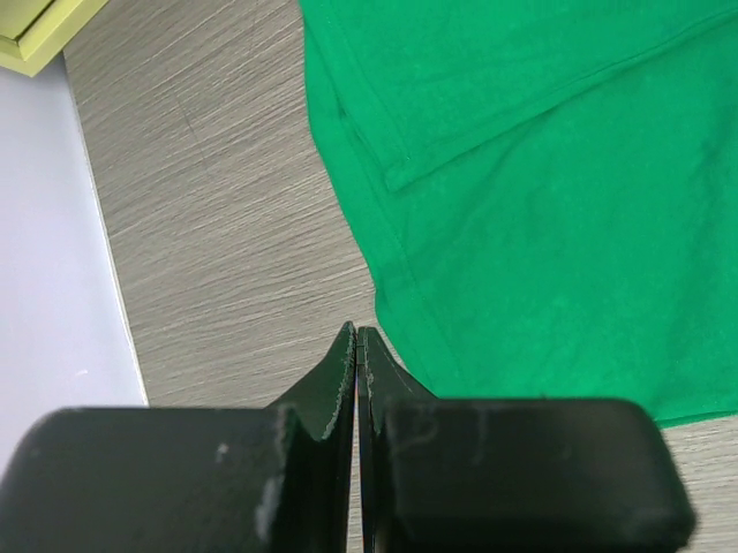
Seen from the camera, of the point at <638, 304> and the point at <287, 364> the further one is the point at <287, 364>.
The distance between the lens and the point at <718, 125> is 0.219 m.
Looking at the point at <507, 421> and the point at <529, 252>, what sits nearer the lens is the point at <507, 421>.
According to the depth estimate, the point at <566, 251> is 0.249 m from the camera.
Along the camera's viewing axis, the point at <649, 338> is 0.234 m out.
